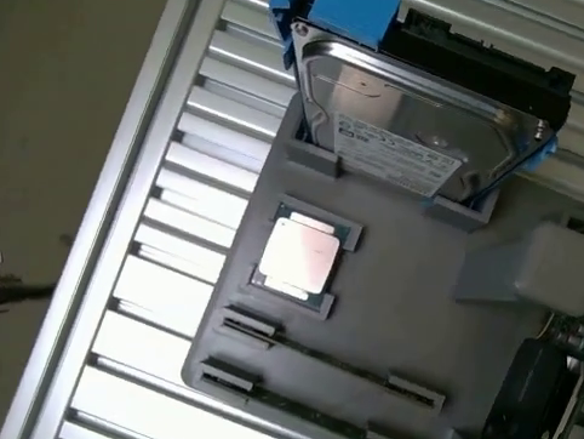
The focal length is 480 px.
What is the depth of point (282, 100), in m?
0.32
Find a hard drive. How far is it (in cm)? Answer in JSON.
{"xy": [424, 109], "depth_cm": 17.7}
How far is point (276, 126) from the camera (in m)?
0.32
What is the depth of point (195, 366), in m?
0.31
